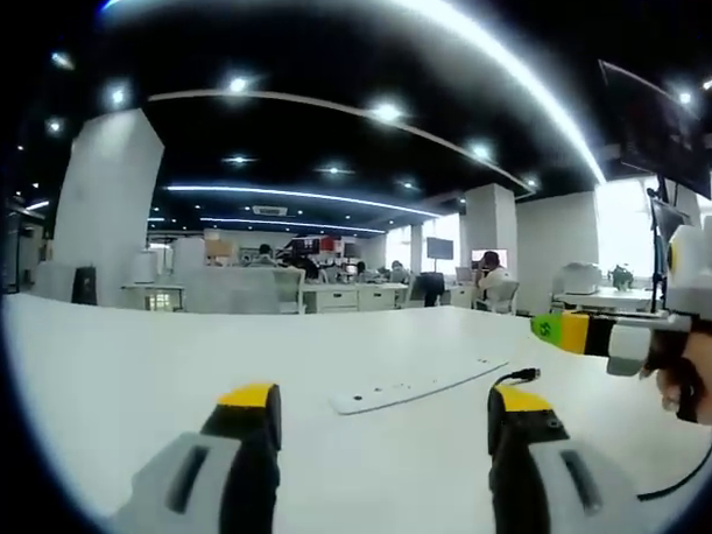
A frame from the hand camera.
Camera-to-point [344, 61] range? Measure in meters. Just the number.
1.83

Is it point [288, 289] or point [322, 187] that's farther from the camera?
point [322, 187]

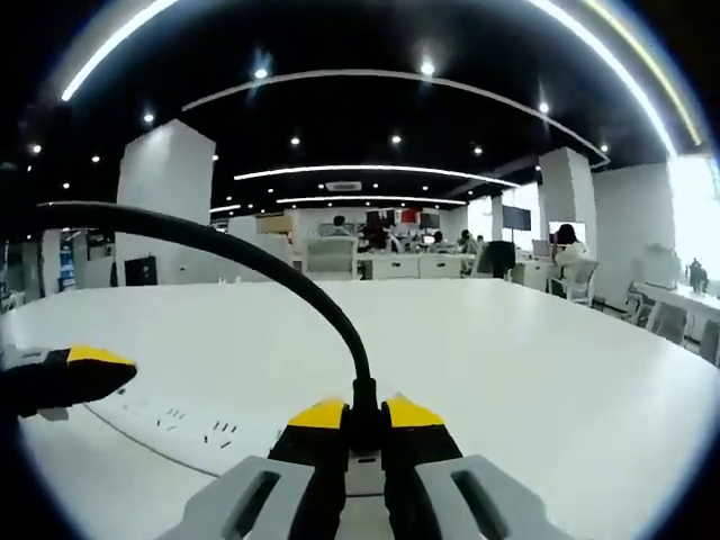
Camera-to-point [424, 106] range? Measure in meters. Just the number.
2.62

Is it point [164, 296] or point [322, 218] that's farther from the camera?
point [322, 218]

